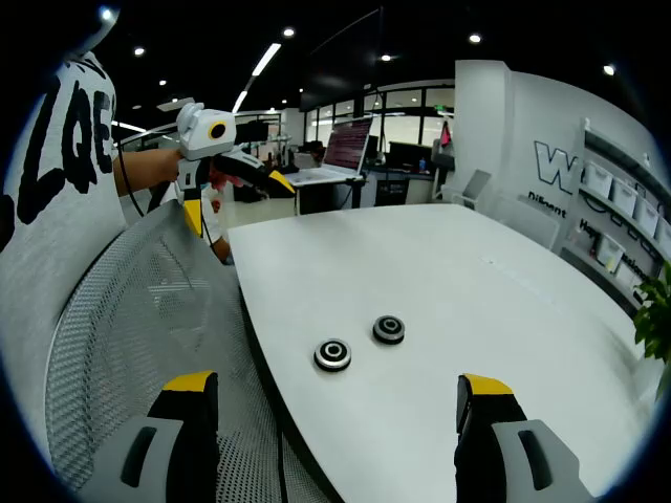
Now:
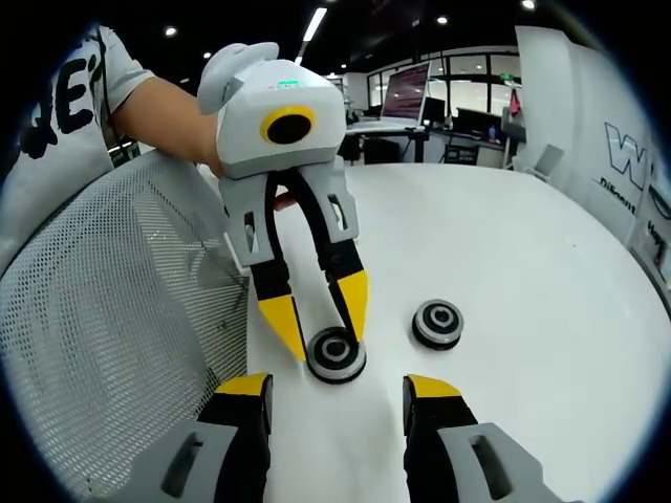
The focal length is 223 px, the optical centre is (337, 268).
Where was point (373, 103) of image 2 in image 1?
[308, 138]
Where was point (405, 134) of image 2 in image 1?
[345, 183]
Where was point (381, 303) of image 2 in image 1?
[349, 322]
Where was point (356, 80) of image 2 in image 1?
[295, 116]
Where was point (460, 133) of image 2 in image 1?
[392, 168]
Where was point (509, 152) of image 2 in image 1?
[438, 181]
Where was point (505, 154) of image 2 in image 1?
[435, 183]
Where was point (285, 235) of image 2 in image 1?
[266, 280]
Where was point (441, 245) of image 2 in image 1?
[382, 279]
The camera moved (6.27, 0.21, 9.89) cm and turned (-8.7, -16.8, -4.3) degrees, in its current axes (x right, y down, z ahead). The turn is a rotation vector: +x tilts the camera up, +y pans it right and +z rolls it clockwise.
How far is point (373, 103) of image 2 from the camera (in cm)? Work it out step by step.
Match in image 1: (308, 138)
Lens distortion: too large to triangulate
Depth by eye ≈ 425.2 cm
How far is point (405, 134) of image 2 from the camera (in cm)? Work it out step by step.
Match in image 1: (345, 183)
Lens distortion: too large to triangulate
Depth by eye ≈ 58.9 cm
